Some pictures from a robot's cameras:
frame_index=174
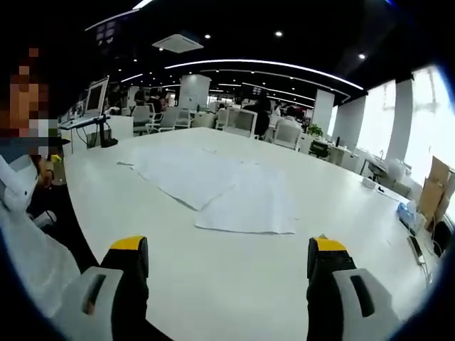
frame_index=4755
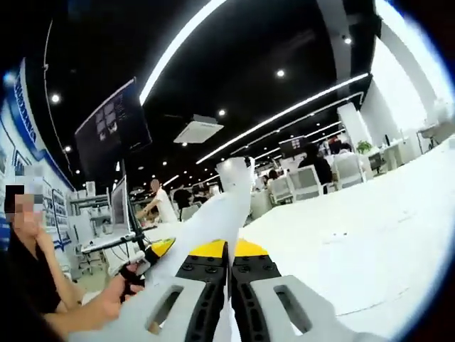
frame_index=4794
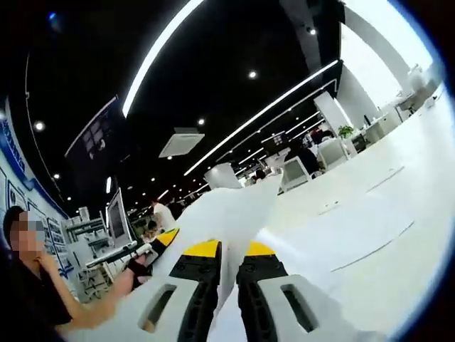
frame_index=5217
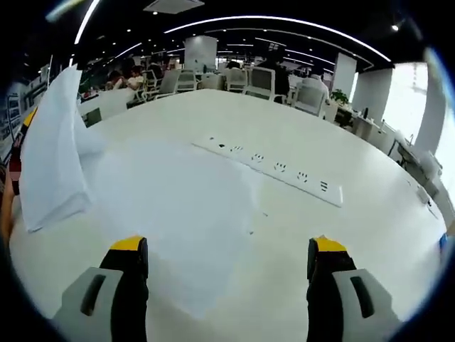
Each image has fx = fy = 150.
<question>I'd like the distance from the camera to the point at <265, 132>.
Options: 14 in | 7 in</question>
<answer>14 in</answer>
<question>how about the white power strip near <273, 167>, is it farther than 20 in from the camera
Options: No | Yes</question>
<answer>No</answer>
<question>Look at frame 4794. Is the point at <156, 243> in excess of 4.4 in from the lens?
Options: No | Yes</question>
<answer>Yes</answer>
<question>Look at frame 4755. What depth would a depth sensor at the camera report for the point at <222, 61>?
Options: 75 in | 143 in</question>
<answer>75 in</answer>
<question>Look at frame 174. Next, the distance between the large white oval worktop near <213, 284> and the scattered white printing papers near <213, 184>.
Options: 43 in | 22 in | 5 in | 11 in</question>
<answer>11 in</answer>
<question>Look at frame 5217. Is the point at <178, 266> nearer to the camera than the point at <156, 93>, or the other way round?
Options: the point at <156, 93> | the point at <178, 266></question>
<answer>the point at <178, 266></answer>
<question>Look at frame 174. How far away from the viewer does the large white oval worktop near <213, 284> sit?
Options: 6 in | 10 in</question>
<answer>6 in</answer>
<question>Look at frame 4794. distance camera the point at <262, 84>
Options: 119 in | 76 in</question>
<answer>119 in</answer>
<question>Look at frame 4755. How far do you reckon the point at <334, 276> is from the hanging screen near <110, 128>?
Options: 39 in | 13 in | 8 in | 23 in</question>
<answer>39 in</answer>
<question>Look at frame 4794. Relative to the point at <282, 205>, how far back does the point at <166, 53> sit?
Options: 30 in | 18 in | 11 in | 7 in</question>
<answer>30 in</answer>
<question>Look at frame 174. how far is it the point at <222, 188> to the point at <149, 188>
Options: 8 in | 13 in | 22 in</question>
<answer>8 in</answer>
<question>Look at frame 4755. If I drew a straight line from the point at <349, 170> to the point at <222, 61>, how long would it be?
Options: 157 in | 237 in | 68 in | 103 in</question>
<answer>103 in</answer>
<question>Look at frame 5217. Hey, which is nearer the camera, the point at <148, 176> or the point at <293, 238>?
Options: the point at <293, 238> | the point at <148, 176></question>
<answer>the point at <293, 238></answer>
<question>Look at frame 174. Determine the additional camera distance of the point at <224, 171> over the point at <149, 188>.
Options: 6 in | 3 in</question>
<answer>6 in</answer>
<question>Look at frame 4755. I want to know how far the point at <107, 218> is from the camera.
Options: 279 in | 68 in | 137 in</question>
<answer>137 in</answer>
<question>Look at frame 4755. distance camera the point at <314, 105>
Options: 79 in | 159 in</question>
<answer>159 in</answer>
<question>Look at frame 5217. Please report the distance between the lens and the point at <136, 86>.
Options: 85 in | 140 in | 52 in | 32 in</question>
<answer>85 in</answer>
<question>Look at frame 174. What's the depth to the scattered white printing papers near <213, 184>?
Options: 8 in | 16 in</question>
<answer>16 in</answer>
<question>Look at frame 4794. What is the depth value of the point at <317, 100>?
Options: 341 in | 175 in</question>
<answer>175 in</answer>
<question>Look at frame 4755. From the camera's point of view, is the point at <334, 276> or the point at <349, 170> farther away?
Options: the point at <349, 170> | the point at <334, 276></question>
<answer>the point at <349, 170></answer>
